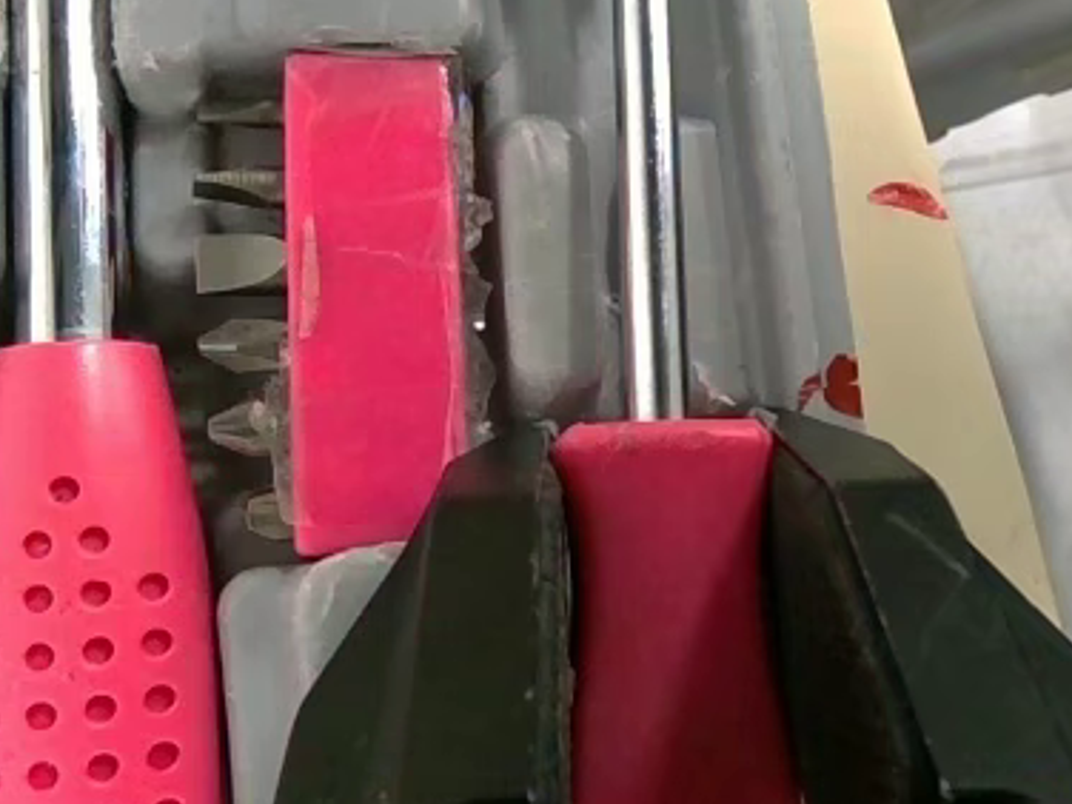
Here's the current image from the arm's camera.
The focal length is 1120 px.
the on-screen vertical direction for getting the pink bit holder seen at (372, 286) to the hammer seen at (61, 514) is down
Carrying the hammer seen at (61, 514) to the screwdriver seen at (654, 625) means a horizontal move to the right in the frame.
Which way the screwdriver seen at (654, 625) moves to reach the pink bit holder seen at (372, 286), left or right in the image: left.
Toward the pink bit holder seen at (372, 286), the screwdriver seen at (654, 625) must move in the image in this vertical direction: up.
